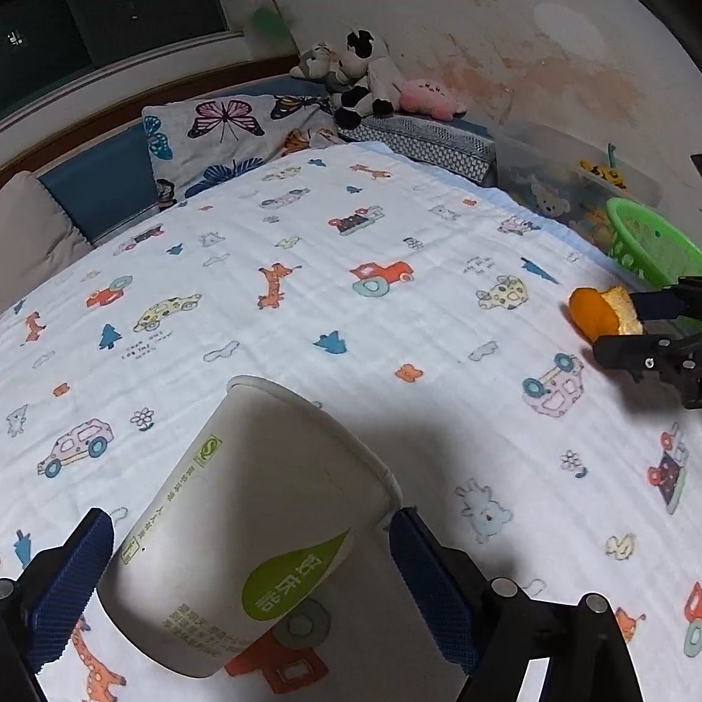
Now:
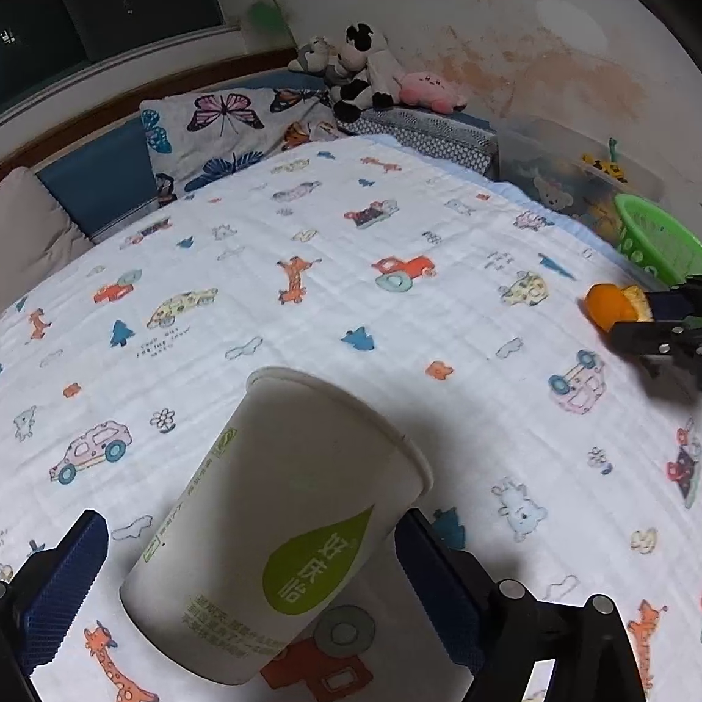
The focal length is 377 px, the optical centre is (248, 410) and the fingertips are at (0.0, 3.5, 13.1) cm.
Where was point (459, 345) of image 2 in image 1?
[431, 348]
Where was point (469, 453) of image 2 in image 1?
[433, 455]
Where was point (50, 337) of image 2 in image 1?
[44, 339]
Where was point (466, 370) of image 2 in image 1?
[436, 372]
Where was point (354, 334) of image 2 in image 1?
[328, 338]
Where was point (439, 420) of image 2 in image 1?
[405, 422]
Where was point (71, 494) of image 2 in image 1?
[56, 486]
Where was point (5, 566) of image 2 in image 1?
out of view
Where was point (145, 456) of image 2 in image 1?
[124, 452]
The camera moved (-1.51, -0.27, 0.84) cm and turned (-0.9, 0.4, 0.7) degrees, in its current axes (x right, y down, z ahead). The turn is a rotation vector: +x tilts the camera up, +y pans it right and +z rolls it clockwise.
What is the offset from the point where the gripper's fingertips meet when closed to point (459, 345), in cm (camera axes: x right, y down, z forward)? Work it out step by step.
Match in image 1: (431, 348)
Lens distortion: too large to triangulate
Depth: about 17.1 cm
Right of the camera: about 10.9 cm
Down from the camera: about -3.3 cm
From the fingertips = (right, down, depth) - fingertips = (10.9, -3.3, 17.1) - (0.0, 3.5, 13.1) = (10.9, -6.8, 4.0) cm
Would closing now pinch that exact spot? no
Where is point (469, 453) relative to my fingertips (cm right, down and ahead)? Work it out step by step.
Match in image 1: (433, 455)
Lens distortion: too large to triangulate
Depth: about 14.0 cm
Right of the camera: about 9.4 cm
Down from the camera: about 1.9 cm
From the fingertips = (right, down, depth) - fingertips = (9.4, 1.9, 14.0) - (0.0, 3.5, 13.1) = (9.4, -1.6, 0.9) cm
Would closing now pinch that exact spot? no
